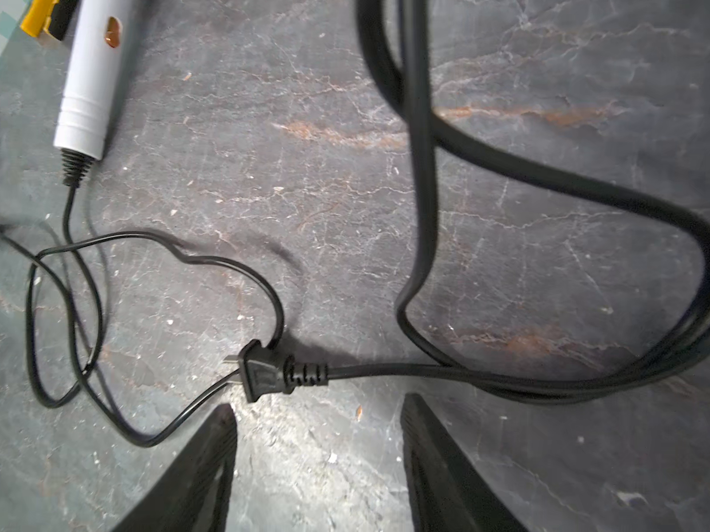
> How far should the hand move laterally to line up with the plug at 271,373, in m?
Roughly 0.022 m left.
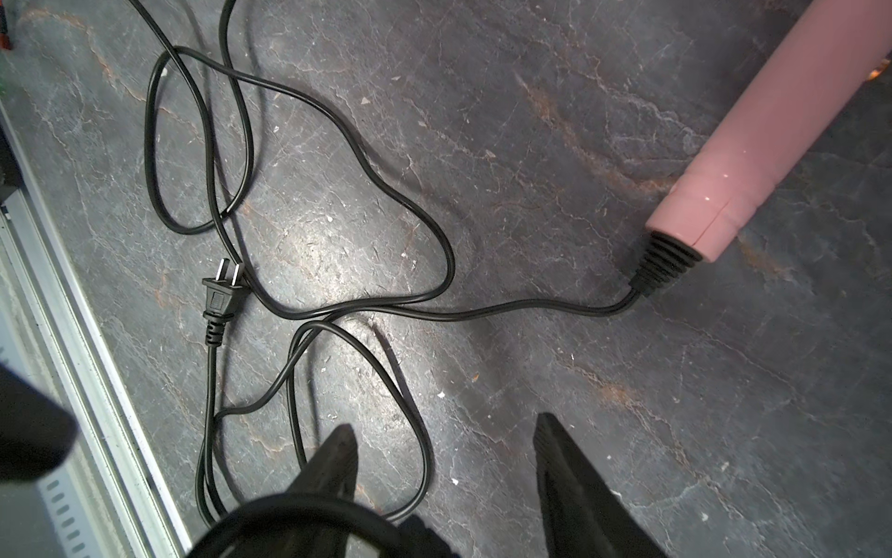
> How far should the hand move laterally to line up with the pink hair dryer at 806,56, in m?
Roughly 0.154 m right.
